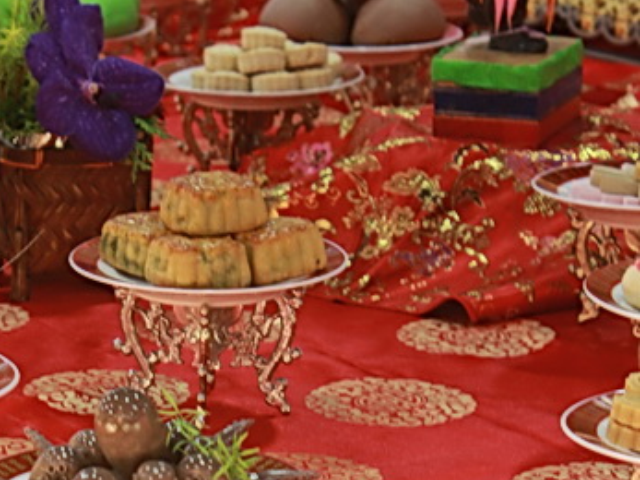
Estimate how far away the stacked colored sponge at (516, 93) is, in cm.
450.4
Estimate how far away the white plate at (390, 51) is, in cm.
521.9
